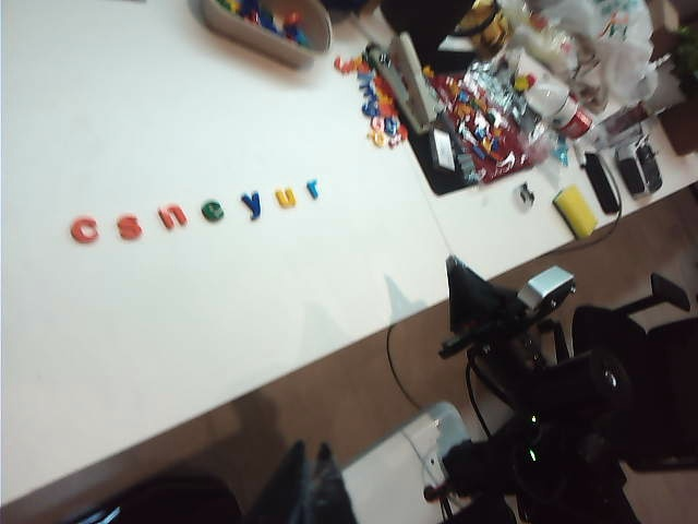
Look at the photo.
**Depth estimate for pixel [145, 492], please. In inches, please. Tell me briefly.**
The distance between the lens and pixel [145, 492] is 40.0 in.

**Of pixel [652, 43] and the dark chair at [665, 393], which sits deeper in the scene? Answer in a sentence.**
Comparing the dark chair at [665, 393] and pixel [652, 43], the more distant object is the dark chair at [665, 393].

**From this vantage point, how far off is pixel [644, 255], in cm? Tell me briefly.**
In camera coordinates, pixel [644, 255] has a depth of 298.9 cm.

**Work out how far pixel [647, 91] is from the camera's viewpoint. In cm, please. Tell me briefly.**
The z-distance from the camera to pixel [647, 91] is 121.3 cm.

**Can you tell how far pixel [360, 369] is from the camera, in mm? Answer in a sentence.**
Relative to the camera, pixel [360, 369] sits at a depth of 1551 mm.

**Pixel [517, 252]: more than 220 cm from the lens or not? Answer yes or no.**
no

